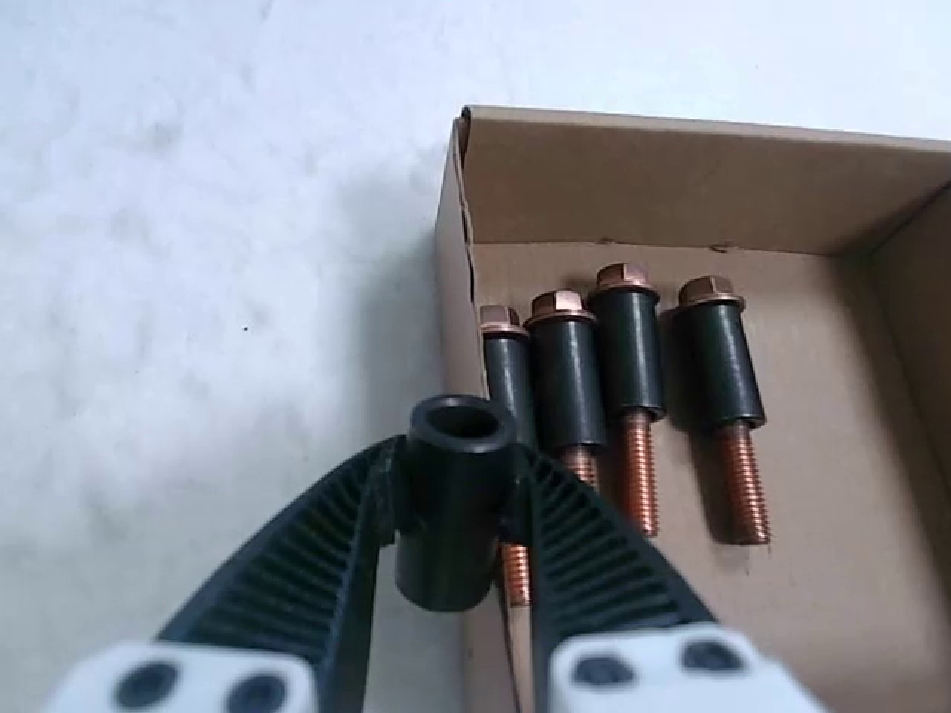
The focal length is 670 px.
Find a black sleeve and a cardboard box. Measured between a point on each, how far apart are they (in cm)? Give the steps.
Black sleeve: pixel (449, 507), depth ≈ 12.0 cm
Cardboard box: pixel (669, 178), depth ≈ 19.2 cm
Difference across the image ≈ 9.8 cm
Depth difference = 19.2 − 12.0 = 7.2 cm
Straight-line distance = √(difference across the image² + depth difference²) = √(9.8² + 7.2²) = 12.2 cm
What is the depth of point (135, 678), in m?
0.070
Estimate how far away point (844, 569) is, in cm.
19.1
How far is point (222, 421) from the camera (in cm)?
17.4
